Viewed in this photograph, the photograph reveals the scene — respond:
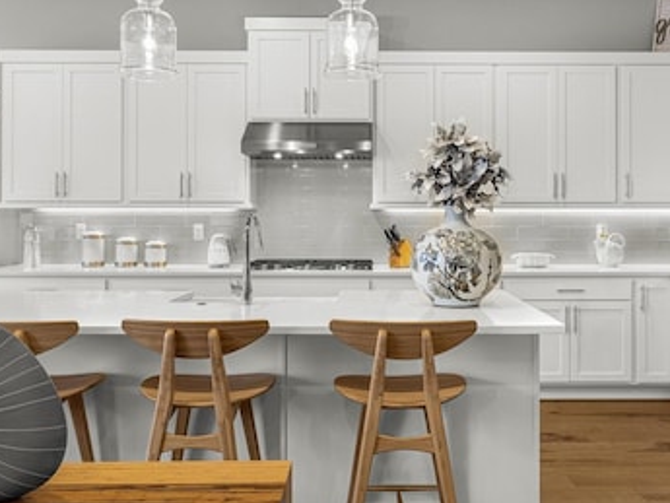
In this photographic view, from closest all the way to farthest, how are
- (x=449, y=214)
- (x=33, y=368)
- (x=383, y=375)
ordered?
(x=33, y=368)
(x=383, y=375)
(x=449, y=214)

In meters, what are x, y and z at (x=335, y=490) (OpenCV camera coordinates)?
(0.00, 0.88, 2.66)

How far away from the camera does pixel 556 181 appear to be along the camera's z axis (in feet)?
16.2

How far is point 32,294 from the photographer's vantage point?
351cm

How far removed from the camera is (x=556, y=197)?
4.93 metres

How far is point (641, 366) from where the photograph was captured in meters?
4.73

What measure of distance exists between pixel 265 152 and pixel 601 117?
2371 mm

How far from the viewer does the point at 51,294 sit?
363 cm

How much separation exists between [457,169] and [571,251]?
290 cm

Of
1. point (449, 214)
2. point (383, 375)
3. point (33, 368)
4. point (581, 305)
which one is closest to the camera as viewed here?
point (33, 368)

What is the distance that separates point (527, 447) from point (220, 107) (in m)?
3.36

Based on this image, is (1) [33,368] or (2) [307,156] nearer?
(1) [33,368]

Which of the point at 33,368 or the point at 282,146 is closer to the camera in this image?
the point at 33,368

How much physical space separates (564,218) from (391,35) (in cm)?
189

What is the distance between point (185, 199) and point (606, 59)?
3.13 m

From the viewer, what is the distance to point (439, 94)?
16.1 feet

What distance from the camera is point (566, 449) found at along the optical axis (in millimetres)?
3789

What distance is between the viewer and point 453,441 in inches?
102

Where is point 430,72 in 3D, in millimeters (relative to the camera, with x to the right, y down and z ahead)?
(674, -1260, 4927)

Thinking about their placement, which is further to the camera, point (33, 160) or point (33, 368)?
point (33, 160)

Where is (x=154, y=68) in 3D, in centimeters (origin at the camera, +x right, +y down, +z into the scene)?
(-66, -67, 262)

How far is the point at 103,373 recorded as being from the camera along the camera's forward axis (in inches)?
107

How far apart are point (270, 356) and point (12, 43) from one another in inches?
158
